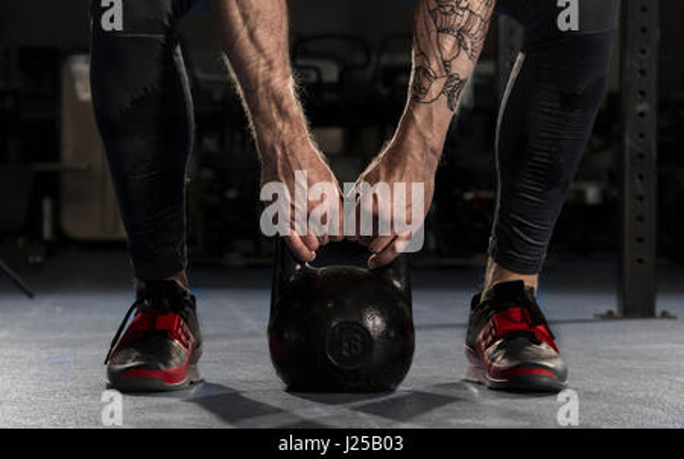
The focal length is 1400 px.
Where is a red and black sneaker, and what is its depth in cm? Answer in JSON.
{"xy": [157, 342], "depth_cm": 193.4}
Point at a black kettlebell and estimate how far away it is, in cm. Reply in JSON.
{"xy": [339, 326], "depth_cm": 183.8}
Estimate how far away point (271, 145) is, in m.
1.864
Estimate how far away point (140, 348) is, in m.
1.929
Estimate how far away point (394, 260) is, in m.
1.908
